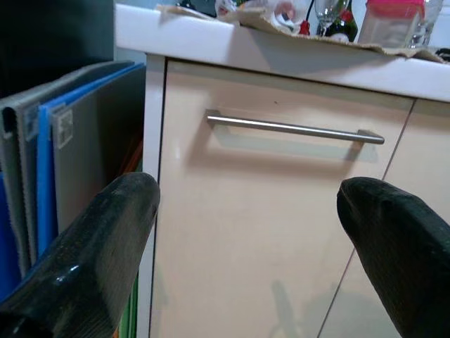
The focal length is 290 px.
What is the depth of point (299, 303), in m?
0.44
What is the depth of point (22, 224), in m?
0.24
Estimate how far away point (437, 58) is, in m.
0.30
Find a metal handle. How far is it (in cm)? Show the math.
Position in the image: (295, 128)
Edge pixels: (205, 116), (384, 140)
Apparent span = sqrt((384 - 205)^2 + (140 - 116)^2) = 181 px
Physical span: about 20.5 cm
Distance from the camera = focal length * physical span / apparent span = 290 * 20.5 / 181 = 32.8 cm
